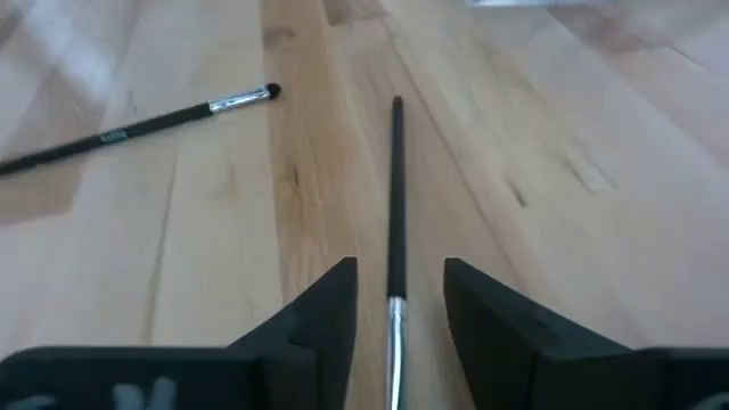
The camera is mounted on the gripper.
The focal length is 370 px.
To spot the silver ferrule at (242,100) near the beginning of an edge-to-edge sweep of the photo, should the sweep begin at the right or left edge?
left

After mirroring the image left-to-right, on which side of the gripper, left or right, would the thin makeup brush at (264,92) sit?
right

